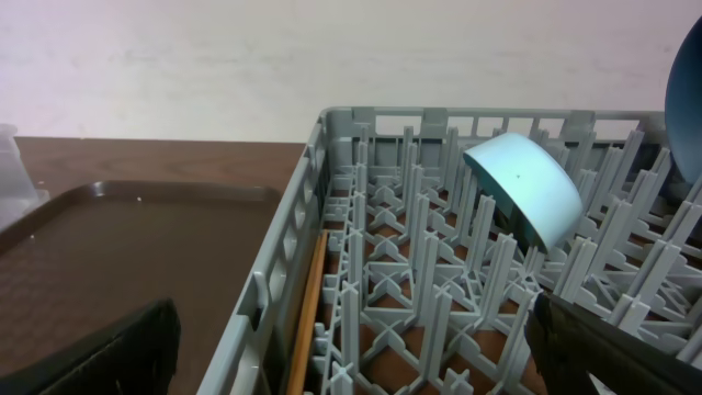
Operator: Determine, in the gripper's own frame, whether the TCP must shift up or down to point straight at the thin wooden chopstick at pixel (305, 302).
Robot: down
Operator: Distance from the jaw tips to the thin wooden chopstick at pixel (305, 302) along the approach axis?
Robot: 15.3 cm
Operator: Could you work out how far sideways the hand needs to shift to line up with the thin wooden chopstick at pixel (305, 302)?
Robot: left: 3.5 cm
